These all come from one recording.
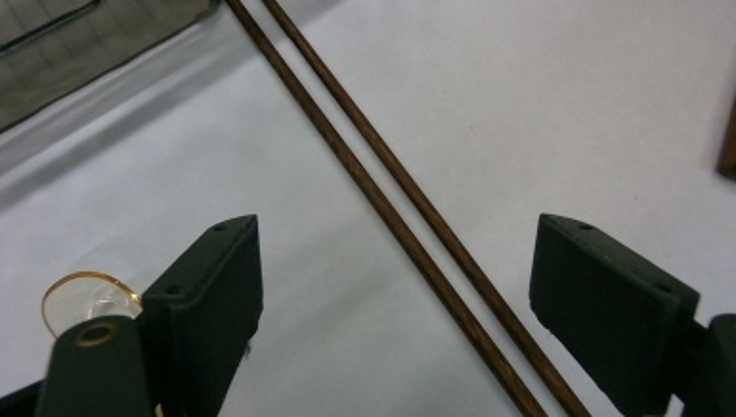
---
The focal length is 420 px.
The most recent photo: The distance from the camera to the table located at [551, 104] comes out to 16 cm.
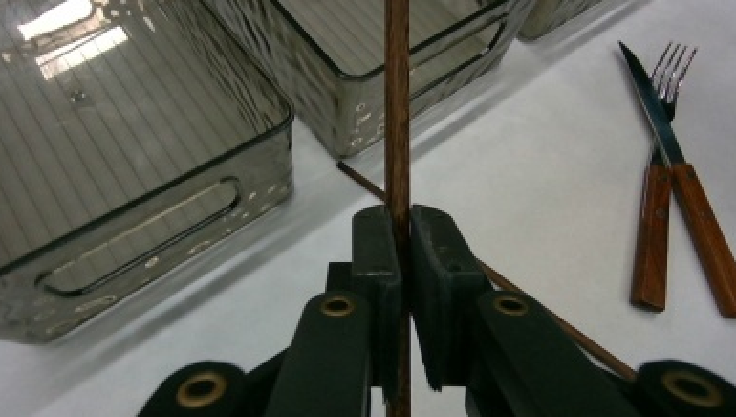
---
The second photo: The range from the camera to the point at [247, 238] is 23 cm.
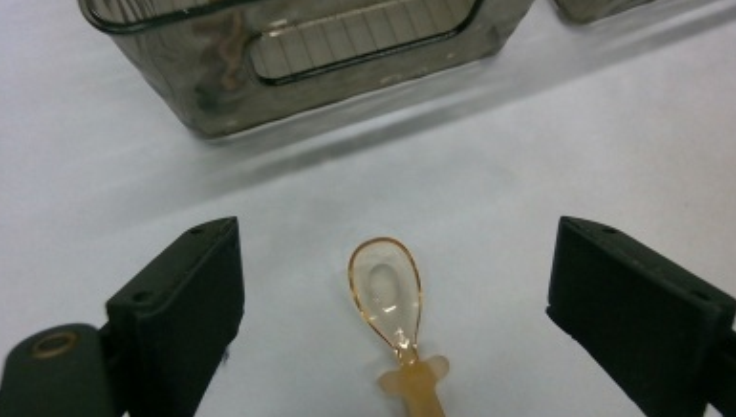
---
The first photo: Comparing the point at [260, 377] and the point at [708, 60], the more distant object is the point at [708, 60].
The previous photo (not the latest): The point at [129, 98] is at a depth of 25 cm.
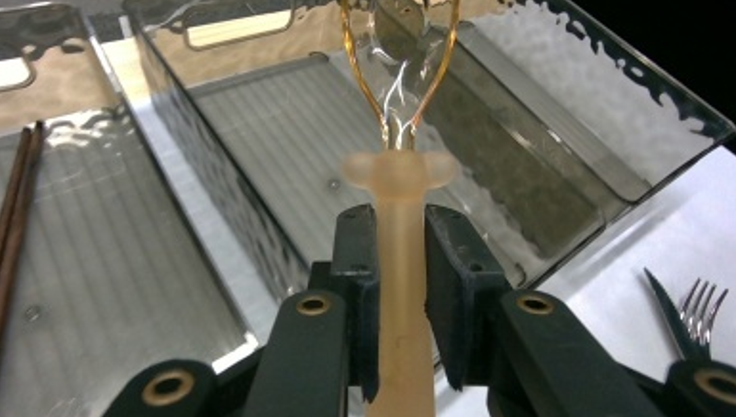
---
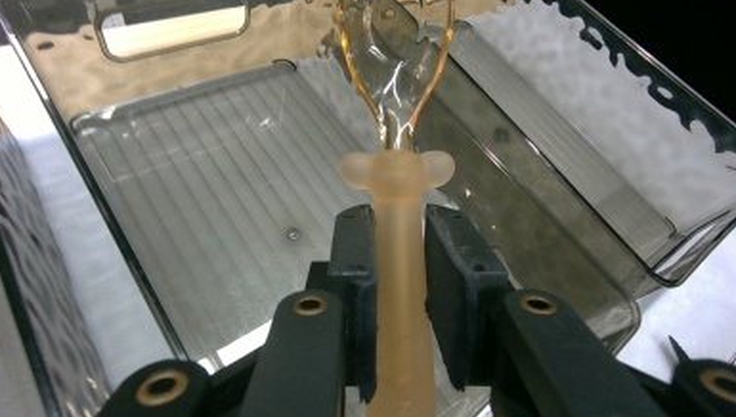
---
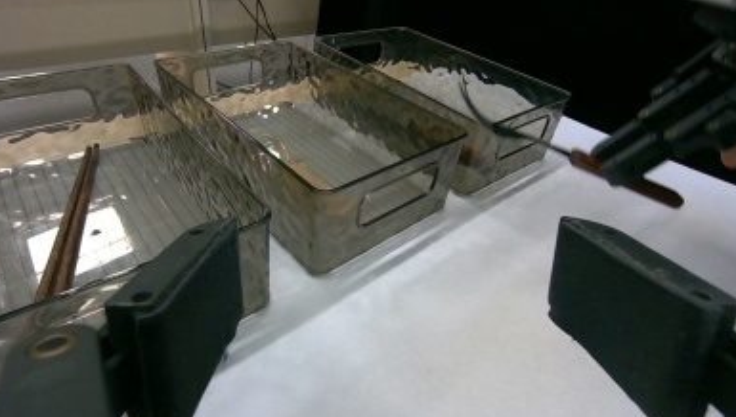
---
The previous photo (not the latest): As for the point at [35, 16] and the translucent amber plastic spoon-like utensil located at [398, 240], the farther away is the point at [35, 16].
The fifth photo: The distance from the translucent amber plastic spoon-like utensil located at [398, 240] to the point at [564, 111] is 31 cm.
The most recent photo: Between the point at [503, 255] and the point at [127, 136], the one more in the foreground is the point at [503, 255].
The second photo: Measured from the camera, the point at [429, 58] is 21 cm away.
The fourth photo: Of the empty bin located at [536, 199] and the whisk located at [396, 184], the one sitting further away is the empty bin.
